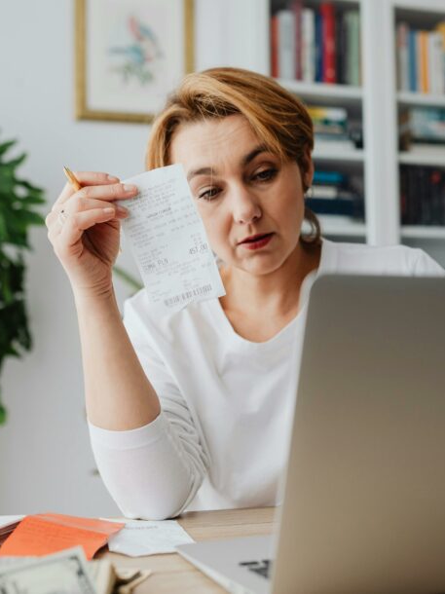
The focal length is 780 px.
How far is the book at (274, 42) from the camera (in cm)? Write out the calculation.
Endpoints: (274, 14), (274, 78)
Real span ≈ 21.9 cm
Apparent span = 78 - 14 = 64 px
Distance from the camera = focal length * real span / apparent span = 780 * 21.9 / 64 = 266.9 cm
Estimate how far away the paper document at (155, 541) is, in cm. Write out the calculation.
Endpoints: (108, 542), (194, 541)
Real span ≈ 9.7 cm
Apparent span = sqrt((194 - 108)^2 + (542 - 541)^2) = 86 px
Distance from the camera = focal length * real span / apparent span = 780 * 9.7 / 86 = 88.0 cm
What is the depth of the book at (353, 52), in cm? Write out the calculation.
Endpoints: (352, 10), (353, 85)
Real span ≈ 26.6 cm
Apparent span = sqrt((353 - 352)^2 + (85 - 10)^2) = 75 px
Distance from the camera = focal length * real span / apparent span = 780 * 26.6 / 75 = 276.6 cm
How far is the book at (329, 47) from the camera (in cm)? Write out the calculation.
Endpoints: (327, 2), (330, 83)
Real span ≈ 28.7 cm
Apparent span = sqrt((330 - 327)^2 + (83 - 2)^2) = 81 px
Distance from the camera = focal length * real span / apparent span = 780 * 28.7 / 81 = 276.4 cm
